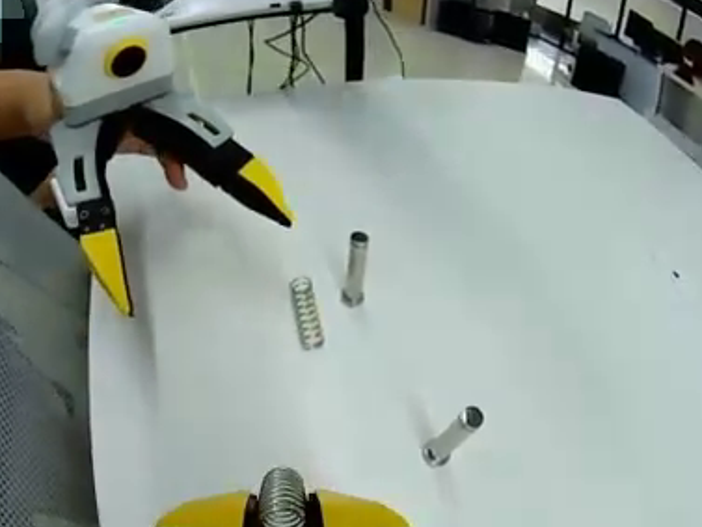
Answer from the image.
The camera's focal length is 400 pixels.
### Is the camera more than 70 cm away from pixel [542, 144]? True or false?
false

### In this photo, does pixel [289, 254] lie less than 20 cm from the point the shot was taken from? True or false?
false

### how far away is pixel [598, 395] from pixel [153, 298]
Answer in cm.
34.3 cm

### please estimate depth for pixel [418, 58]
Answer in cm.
323.0 cm

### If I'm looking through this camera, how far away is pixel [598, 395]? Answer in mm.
242 mm

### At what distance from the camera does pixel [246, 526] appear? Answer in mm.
80 mm

